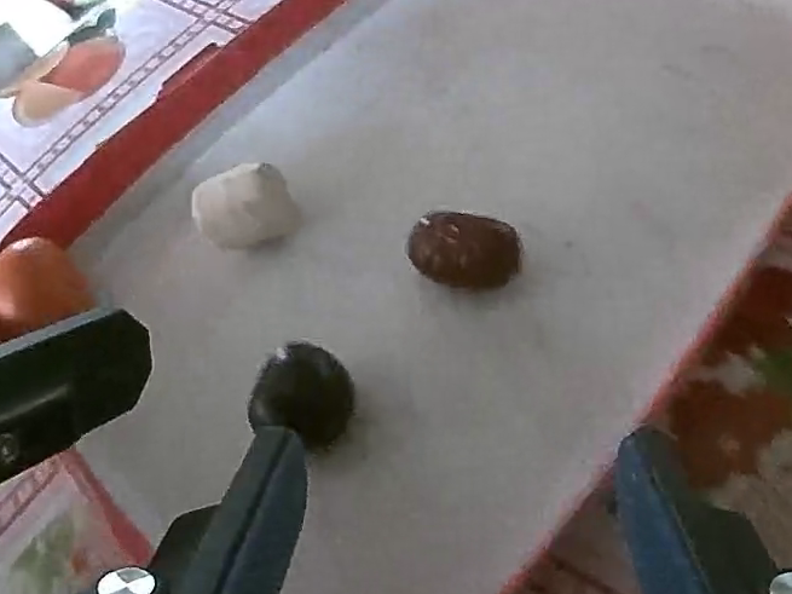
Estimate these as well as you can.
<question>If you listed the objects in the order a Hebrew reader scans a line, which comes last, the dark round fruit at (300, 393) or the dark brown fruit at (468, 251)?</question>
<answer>The dark round fruit</answer>
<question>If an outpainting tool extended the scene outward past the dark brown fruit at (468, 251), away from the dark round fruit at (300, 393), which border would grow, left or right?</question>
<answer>Right</answer>
